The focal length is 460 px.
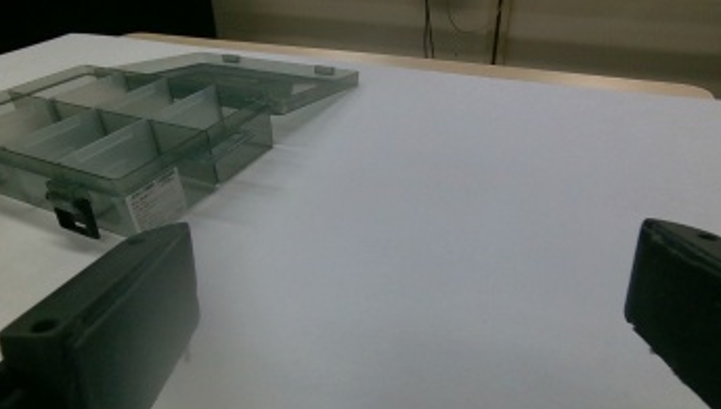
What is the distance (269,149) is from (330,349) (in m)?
0.184

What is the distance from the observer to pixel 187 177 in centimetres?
26.4

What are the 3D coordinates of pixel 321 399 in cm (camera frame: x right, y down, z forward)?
(-1.4, 7.2, 16.8)

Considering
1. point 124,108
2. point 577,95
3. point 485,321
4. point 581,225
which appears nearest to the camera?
point 485,321

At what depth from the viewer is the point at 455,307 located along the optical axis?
201 mm

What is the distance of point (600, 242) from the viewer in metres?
0.233

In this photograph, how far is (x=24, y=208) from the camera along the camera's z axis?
28.2 cm

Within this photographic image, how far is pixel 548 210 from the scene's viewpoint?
25.6 cm

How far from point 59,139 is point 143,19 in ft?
3.627

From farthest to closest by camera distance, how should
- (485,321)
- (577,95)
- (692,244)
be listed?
(577,95)
(485,321)
(692,244)

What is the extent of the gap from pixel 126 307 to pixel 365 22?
1642 mm

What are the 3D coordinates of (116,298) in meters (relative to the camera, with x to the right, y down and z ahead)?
(-0.035, 0.014, 0.066)

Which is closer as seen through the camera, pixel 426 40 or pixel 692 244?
pixel 692 244

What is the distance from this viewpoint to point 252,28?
1.730 meters

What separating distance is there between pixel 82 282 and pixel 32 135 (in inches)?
10.37

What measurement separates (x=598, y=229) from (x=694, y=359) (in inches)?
7.27

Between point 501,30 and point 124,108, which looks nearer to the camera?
point 124,108

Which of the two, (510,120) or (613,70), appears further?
(613,70)

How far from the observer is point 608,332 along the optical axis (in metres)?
0.186

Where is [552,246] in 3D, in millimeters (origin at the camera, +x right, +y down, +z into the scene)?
(99, 22, 232)

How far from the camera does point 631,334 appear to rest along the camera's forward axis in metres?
0.184

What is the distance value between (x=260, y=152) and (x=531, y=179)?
7.21 inches

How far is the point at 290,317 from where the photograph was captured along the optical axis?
20.1 centimetres
